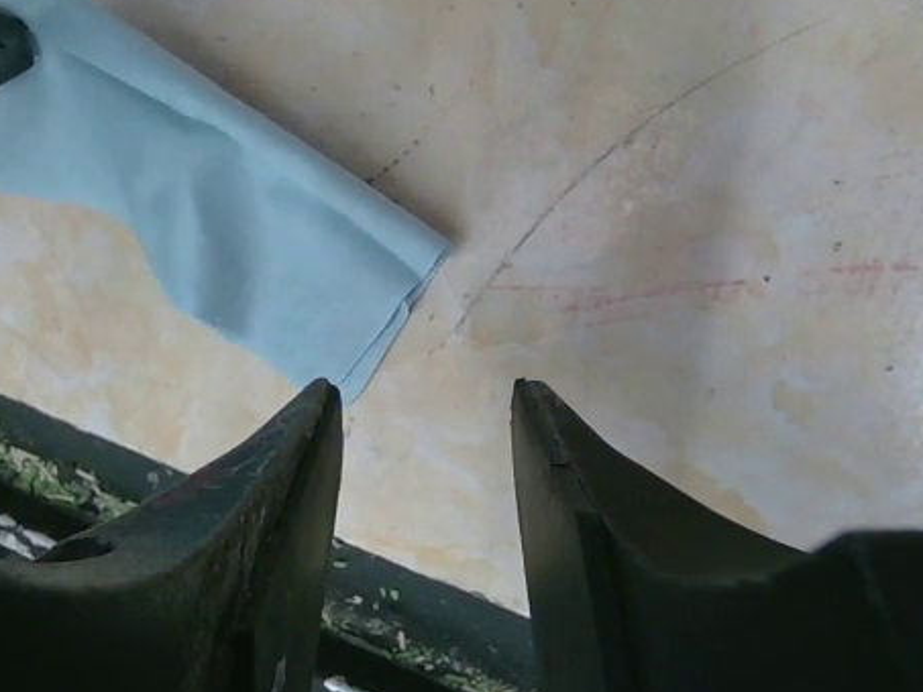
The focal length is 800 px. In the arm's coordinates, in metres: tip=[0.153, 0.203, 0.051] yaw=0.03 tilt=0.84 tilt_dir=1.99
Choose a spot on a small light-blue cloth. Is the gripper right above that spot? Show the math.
Small light-blue cloth: at (276, 247)
Going straight down, the gripper lands at: (505, 353)
Offset right in the picture ≈ -0.056 m
Offset up in the picture ≈ 0.025 m
Picture right, in the arm's axes = (cos(yaw), sin(yaw)) = (cos(0.03), sin(0.03)) = (1.000, 0.030)
Picture up, in the arm's axes = (-sin(yaw), cos(yaw)) = (-0.030, 1.000)
Move = offset right * picture right + offset up * picture up = -0.056 * (1.000, 0.030) + 0.025 * (-0.030, 1.000) = (-0.057, 0.023) m
Target = tip + move = (0.153, 0.203) + (-0.057, 0.023) = (0.096, 0.226) m
Distance to move = sqrt((-0.057)^2 + 0.023^2) = 0.061 m
Lined up (within 0.02 m)? 0.061 >= 0.02, so no
